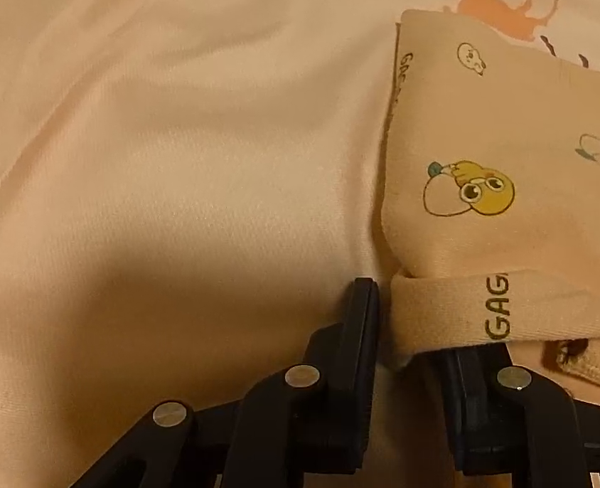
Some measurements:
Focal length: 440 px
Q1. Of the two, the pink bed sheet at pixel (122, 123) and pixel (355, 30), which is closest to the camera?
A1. The pink bed sheet at pixel (122, 123)

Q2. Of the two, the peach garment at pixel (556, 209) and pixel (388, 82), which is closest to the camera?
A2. The peach garment at pixel (556, 209)

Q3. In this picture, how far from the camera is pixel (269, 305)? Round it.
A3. Around 11 cm

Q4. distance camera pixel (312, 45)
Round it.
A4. Around 15 cm

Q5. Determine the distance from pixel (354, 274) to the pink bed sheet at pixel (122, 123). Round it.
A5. Around 8 cm

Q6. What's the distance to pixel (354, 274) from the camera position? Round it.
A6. Around 11 cm

